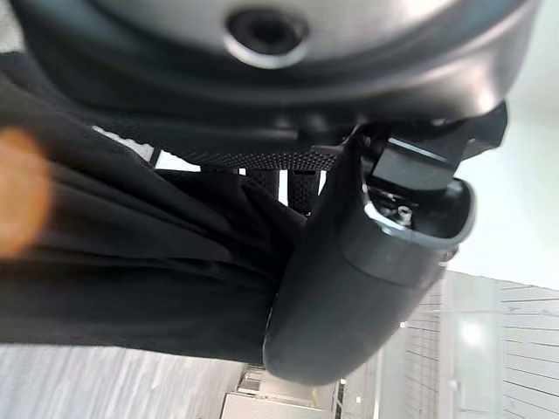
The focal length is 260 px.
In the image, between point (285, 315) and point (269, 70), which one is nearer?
point (269, 70)

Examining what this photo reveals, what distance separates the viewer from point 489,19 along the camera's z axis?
1.40 inches

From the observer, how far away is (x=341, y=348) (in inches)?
3.31

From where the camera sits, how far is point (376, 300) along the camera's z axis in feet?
0.229

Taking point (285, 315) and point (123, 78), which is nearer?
point (123, 78)

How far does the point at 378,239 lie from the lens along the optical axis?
60mm

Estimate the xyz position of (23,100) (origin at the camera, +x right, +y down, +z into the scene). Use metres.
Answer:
(-0.093, -0.041, 0.090)

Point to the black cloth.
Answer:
[132, 279]

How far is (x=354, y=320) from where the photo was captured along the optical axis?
76 millimetres

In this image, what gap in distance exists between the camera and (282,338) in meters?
0.090

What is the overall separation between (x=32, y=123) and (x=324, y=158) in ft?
0.336

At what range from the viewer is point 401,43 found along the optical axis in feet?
0.134

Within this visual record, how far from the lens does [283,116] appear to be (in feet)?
0.173

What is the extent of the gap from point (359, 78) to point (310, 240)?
1.75 inches

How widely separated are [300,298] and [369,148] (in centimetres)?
4.8

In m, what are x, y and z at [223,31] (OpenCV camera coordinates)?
(-0.011, -0.029, 0.041)

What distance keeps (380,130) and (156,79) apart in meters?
0.046

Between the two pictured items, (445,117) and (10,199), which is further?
(10,199)
